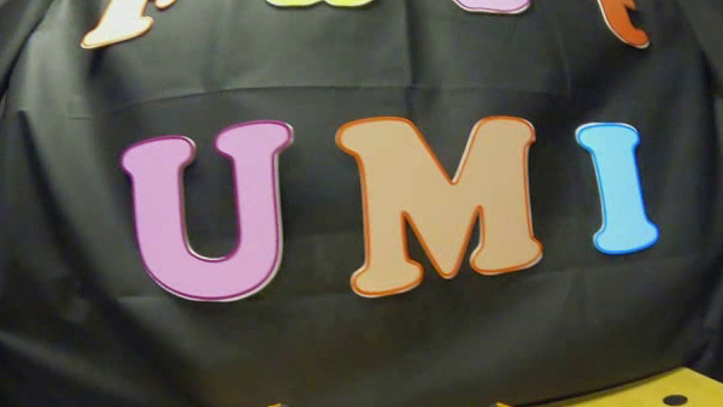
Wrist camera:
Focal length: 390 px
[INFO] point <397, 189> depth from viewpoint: 0.563 metres.
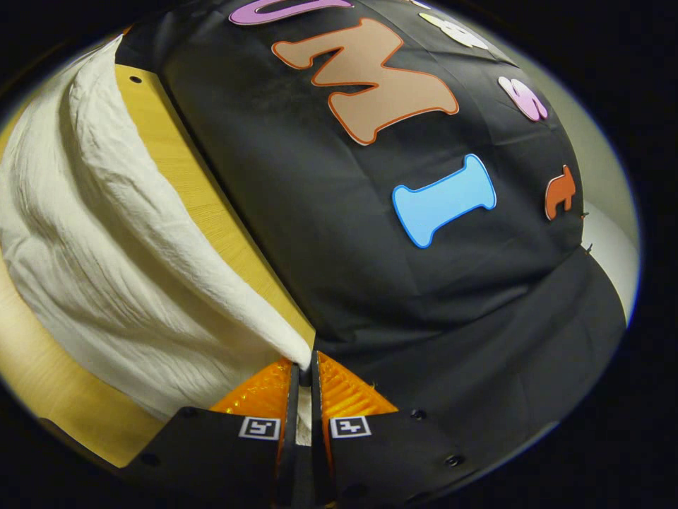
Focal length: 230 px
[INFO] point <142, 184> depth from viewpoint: 0.074 metres.
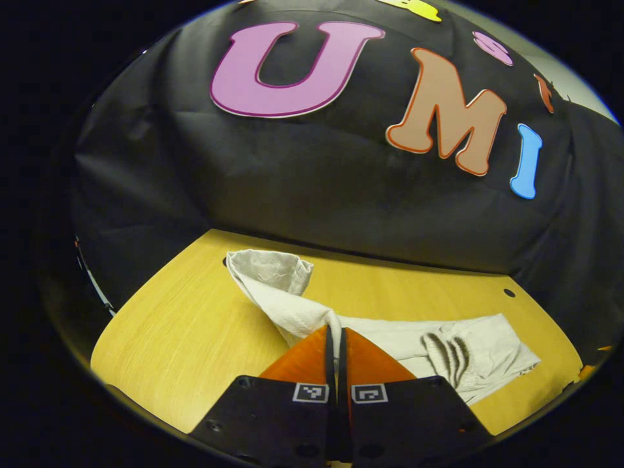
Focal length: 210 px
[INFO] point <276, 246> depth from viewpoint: 0.505 metres.
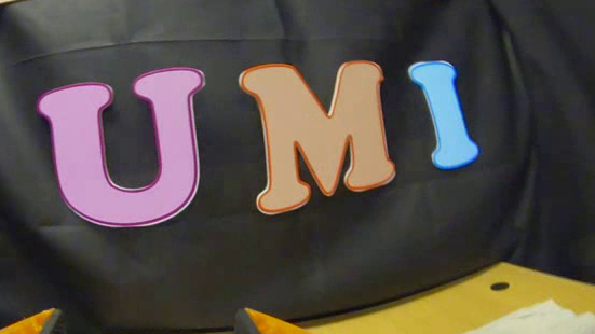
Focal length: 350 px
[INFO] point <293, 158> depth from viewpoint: 0.628 metres.
